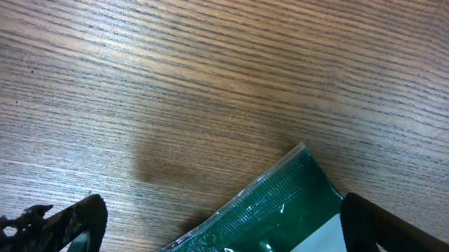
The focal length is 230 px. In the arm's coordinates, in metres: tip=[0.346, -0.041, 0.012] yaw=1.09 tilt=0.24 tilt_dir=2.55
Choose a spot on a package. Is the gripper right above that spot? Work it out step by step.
Package: pixel (279, 218)
Going straight down, the gripper lands at: (222, 180)
Error right in the image ≈ 0.031 m
Error up in the image ≈ -0.020 m
Image right, in the arm's axes = (cos(yaw), sin(yaw)) = (cos(1.09), sin(1.09)) = (0.462, 0.887)
Image up, in the arm's axes = (-sin(yaw), cos(yaw)) = (-0.887, 0.462)
Move = error right × image right + error up × image up = 0.031 × (0.462, 0.887) + (-0.020) × (-0.887, 0.462) = (0.032, 0.018) m
Goal = tip + move = (0.346, -0.041) + (0.032, 0.018) = (0.378, -0.023) m
Length of the move = √(0.032² + 0.018²) = 0.037 m
Lined up (within 0.02 m)? 0.037 ≥ 0.02, so no
